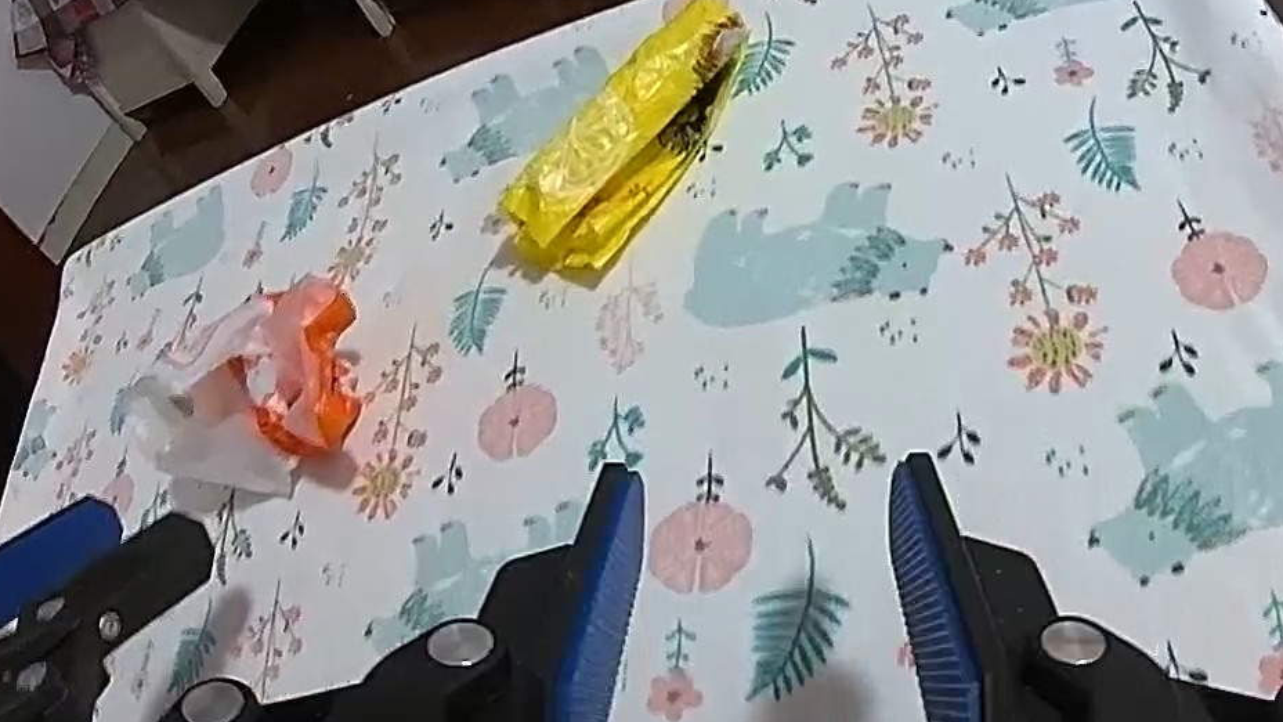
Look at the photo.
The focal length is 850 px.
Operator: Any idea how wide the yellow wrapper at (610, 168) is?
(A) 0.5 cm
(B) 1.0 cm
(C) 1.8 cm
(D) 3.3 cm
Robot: D
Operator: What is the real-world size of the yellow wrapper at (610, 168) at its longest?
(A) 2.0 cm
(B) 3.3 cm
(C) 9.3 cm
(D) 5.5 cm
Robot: C
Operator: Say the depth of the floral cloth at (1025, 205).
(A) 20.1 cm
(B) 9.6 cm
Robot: A
